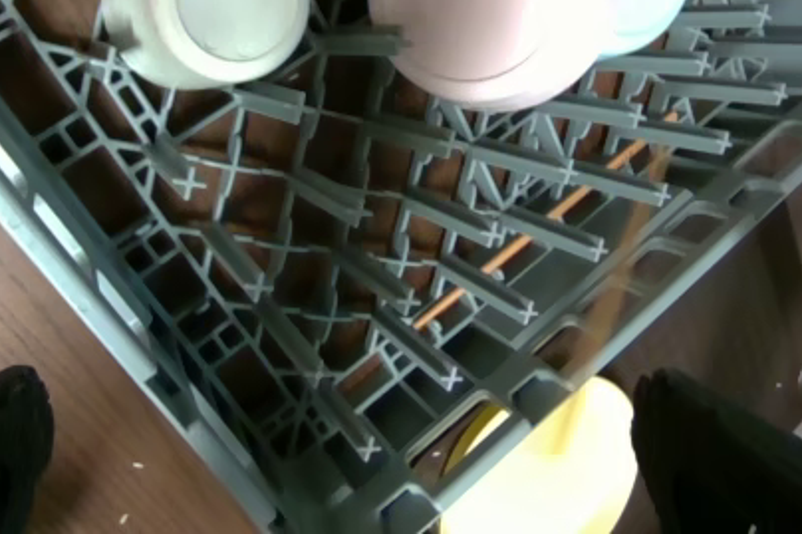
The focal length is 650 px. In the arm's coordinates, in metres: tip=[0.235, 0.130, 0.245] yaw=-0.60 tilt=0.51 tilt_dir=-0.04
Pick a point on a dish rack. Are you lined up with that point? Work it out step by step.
Dish rack: pixel (334, 249)
Spot straight below the gripper: (115, 156)
Offset right in the image ~ 0.117 m
Offset up in the image ~ -0.060 m
Image right, in the arm's axes = (cos(yaw), sin(yaw)) = (cos(-0.60), sin(-0.60)) = (0.825, -0.565)
Image up, in the arm's axes = (-sin(yaw), cos(yaw)) = (0.565, 0.825)
Move = offset right * image right + offset up * image up = 0.117 * (0.825, -0.565) + (-0.060) * (0.565, 0.825) = (0.063, -0.116) m
Target = tip + move = (0.235, 0.130) + (0.063, -0.116) = (0.298, 0.014) m
Distance to move = sqrt(0.063**2 + (-0.116)**2) = 0.132 m
Lined up (within 0.02 m)? 0.132 >= 0.02, so no
